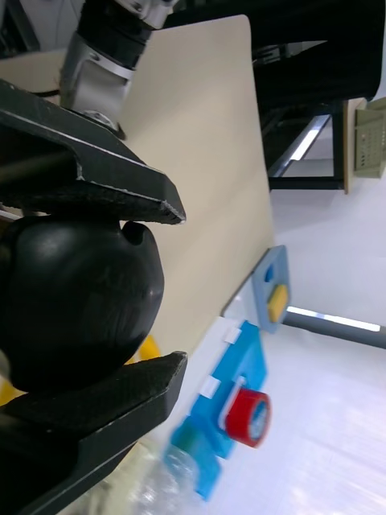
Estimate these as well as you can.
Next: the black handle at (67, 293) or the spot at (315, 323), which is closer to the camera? the black handle at (67, 293)
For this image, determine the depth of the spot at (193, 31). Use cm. 52.8 centimetres
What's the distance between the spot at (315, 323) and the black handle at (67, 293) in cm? 110.2 centimetres
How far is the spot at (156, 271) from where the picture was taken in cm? 8.1 centimetres
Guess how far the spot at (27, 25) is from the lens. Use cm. 81.6 centimetres
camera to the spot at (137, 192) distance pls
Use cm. 6.8 centimetres
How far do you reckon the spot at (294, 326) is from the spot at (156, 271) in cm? 109.8 centimetres
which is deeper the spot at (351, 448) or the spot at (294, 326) the spot at (294, 326)
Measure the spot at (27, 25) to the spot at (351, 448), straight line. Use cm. 135.2 centimetres
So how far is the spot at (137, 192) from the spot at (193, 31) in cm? 58.9 centimetres
